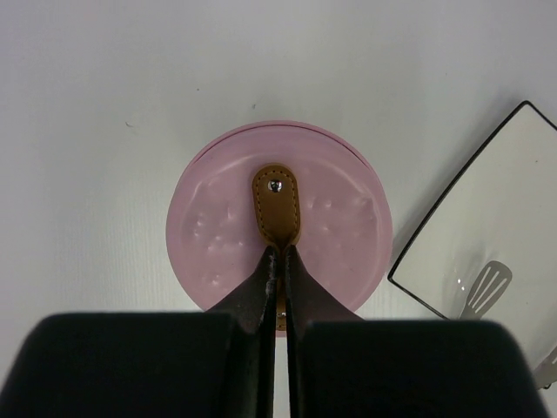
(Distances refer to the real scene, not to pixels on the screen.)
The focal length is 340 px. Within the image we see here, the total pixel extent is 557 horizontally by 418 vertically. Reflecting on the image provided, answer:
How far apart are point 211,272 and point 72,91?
295 mm

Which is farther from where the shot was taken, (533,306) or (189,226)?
(533,306)

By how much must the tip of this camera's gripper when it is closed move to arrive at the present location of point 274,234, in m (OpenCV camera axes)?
(-0.002, -0.008, 0.005)

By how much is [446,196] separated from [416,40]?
0.513 ft

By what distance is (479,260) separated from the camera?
0.354m

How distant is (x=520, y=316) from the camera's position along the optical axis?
14.21 inches

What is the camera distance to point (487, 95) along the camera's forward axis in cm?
33.7

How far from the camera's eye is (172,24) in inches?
13.10

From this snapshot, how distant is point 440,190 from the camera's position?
1.149ft

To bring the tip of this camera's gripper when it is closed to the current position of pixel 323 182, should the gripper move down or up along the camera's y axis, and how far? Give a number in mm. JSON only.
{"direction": "up", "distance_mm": 31}

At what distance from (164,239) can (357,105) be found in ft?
0.797

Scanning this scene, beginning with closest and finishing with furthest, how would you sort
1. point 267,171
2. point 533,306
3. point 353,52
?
1. point 267,171
2. point 353,52
3. point 533,306

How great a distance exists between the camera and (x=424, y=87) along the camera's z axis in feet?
1.106

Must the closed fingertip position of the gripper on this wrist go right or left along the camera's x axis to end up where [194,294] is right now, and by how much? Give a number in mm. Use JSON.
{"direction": "left", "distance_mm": 42}

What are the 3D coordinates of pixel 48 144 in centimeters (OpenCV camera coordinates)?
(-24.3, -6.9, 34.9)

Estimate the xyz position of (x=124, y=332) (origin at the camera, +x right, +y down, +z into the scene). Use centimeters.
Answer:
(-1.6, 1.2, 3.4)

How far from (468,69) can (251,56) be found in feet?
0.705

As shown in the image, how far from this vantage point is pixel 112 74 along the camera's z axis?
0.339m

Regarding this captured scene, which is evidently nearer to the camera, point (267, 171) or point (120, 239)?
point (267, 171)

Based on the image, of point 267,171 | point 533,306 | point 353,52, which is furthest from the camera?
point 533,306

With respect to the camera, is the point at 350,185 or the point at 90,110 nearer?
the point at 350,185

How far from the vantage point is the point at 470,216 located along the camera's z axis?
1.139 ft

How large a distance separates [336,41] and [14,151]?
0.348 m

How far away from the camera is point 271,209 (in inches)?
5.90

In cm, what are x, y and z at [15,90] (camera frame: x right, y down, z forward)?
(-27.2, -12.2, 34.3)

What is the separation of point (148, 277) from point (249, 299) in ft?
1.033

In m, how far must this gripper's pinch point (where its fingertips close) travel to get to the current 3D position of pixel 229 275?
0.030
